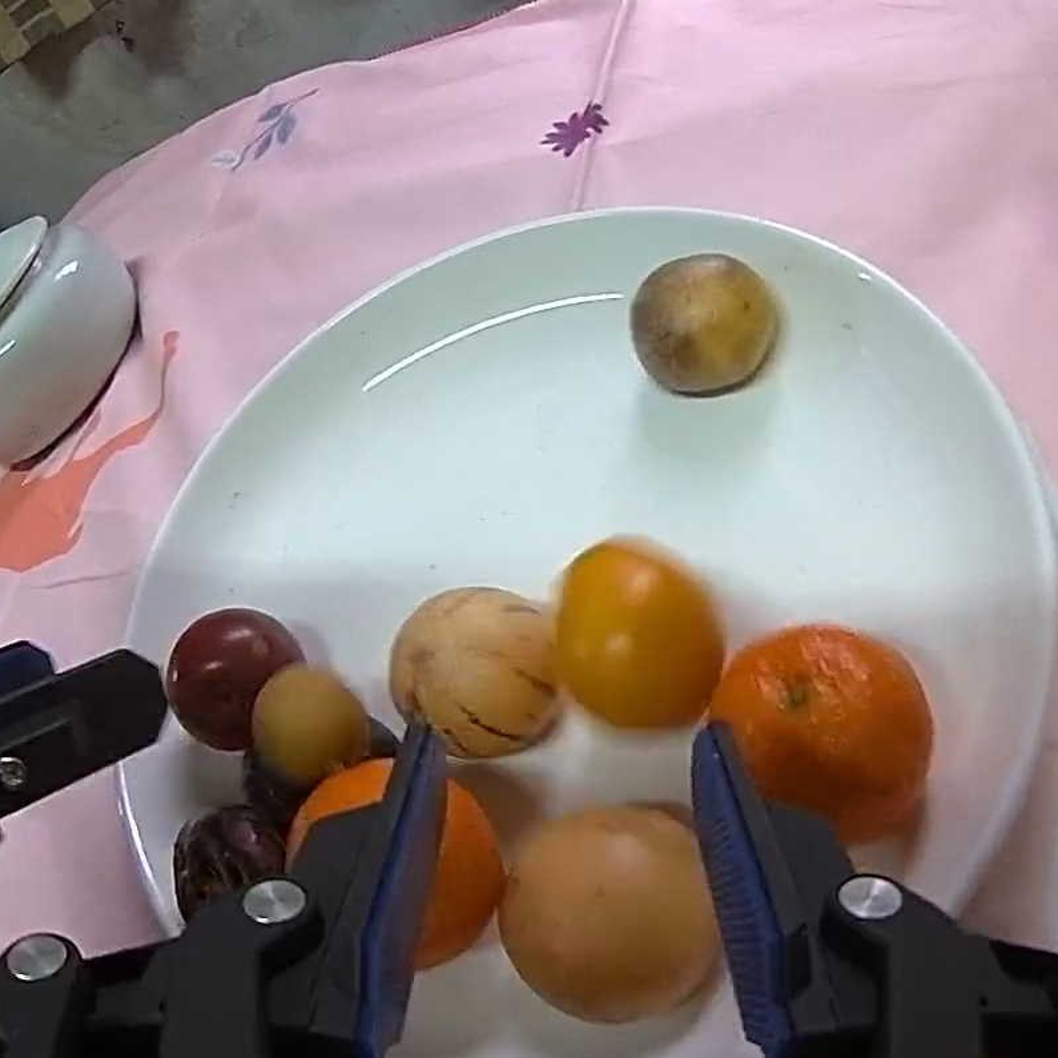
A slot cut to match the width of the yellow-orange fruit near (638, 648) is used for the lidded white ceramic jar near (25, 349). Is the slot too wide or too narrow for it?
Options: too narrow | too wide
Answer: too narrow
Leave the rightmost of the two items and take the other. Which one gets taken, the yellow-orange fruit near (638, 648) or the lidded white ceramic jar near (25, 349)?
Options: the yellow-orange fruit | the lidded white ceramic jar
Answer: the lidded white ceramic jar
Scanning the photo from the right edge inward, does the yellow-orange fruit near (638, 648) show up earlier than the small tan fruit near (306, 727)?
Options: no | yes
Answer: yes
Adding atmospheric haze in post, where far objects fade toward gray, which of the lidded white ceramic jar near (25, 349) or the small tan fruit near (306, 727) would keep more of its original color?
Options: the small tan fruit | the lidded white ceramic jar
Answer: the small tan fruit
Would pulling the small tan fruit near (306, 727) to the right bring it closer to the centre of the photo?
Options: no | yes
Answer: yes
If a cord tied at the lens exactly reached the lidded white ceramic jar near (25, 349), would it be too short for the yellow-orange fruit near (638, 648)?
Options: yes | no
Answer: no
